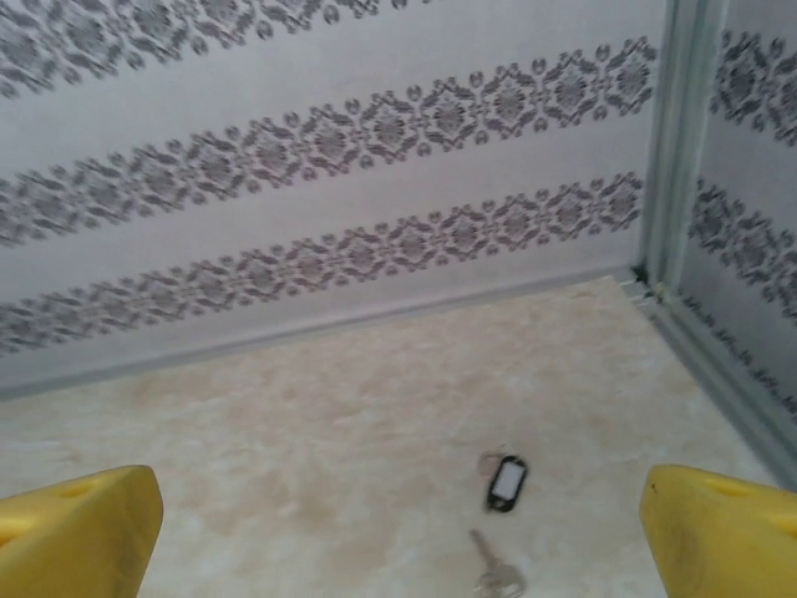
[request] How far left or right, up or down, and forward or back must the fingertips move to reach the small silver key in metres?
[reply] right: 0.069; down: 0.235; forward: 0.142
